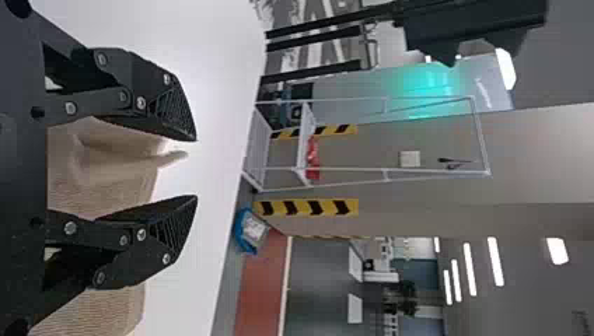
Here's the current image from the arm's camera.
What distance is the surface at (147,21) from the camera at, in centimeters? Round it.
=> About 36 cm
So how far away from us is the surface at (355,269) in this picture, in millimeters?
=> About 6922 mm
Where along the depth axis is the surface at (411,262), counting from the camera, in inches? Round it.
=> About 495 in
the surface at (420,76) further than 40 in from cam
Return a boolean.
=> True
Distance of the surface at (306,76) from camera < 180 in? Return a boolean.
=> True
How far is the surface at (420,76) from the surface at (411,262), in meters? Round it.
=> About 11.74 m
